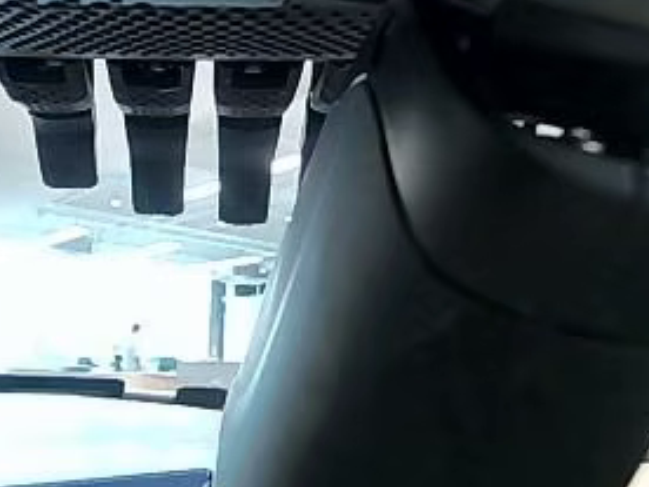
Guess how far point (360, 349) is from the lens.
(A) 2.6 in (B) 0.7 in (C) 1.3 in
A
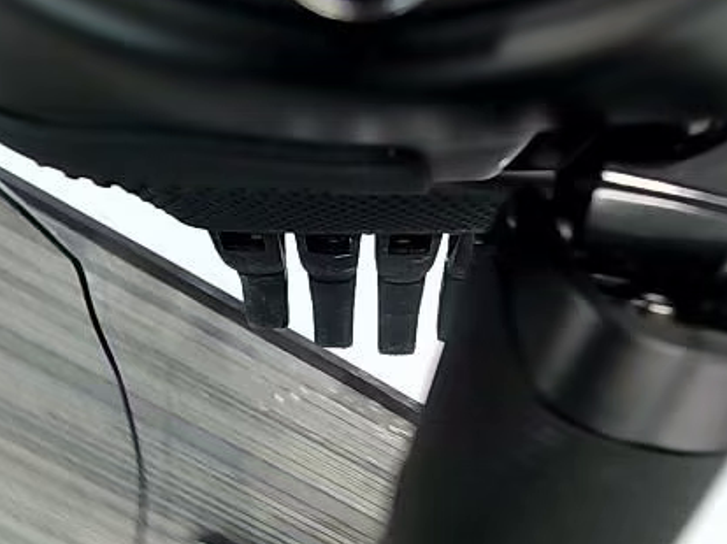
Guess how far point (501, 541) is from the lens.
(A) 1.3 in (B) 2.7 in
B
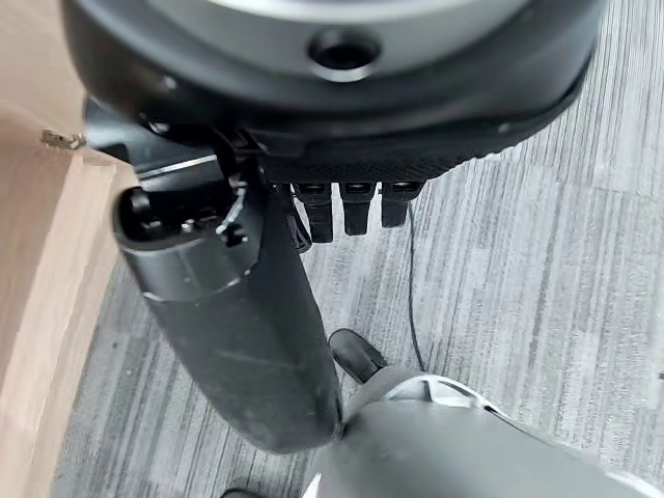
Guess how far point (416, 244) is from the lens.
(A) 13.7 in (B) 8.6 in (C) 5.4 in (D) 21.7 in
D
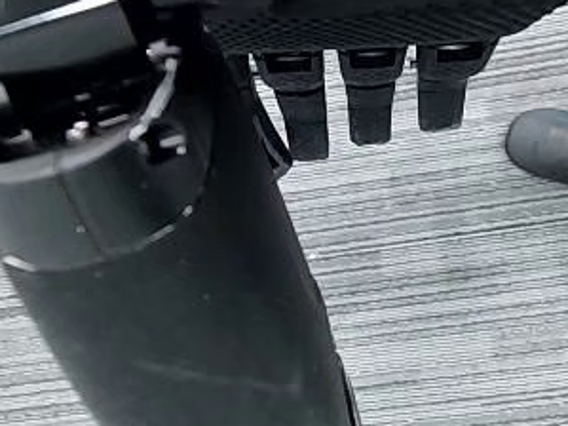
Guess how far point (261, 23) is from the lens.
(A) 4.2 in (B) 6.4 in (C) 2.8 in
C
